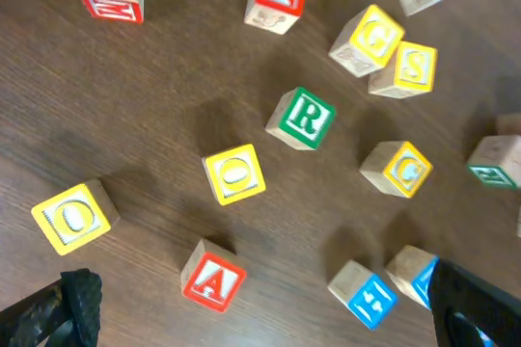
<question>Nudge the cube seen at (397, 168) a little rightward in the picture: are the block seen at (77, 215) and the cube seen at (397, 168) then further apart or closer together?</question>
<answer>further apart</answer>
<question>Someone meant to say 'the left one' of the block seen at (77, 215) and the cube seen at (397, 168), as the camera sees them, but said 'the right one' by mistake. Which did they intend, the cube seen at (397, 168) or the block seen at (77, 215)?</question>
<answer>the block</answer>
